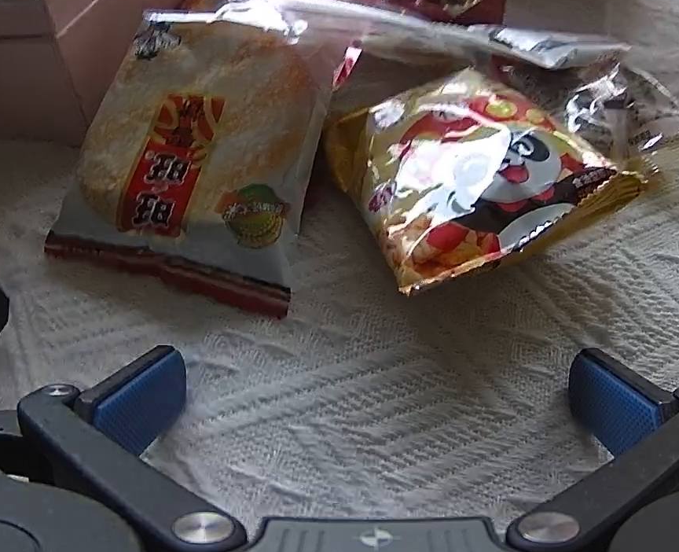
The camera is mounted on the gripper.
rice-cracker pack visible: 1
